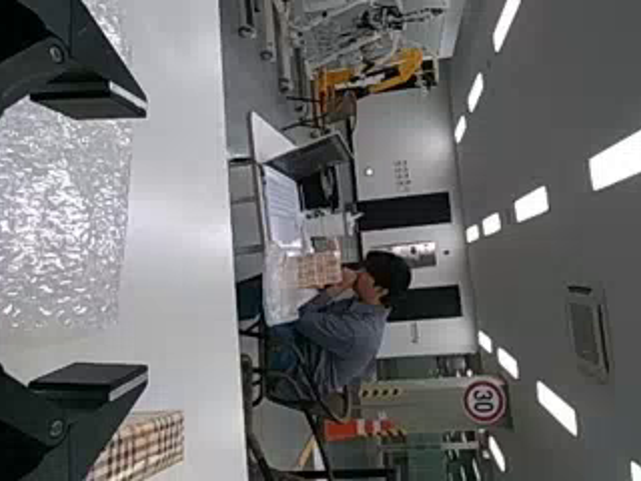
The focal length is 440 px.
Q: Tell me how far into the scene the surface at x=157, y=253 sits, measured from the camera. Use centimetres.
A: 49.4
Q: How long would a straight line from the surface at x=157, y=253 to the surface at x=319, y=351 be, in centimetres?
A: 144.1
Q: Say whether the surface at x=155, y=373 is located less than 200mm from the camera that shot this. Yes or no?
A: no
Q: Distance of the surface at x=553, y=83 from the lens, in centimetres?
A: 411.0
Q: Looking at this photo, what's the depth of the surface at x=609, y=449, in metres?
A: 3.619
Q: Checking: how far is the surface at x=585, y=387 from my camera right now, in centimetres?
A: 400.9
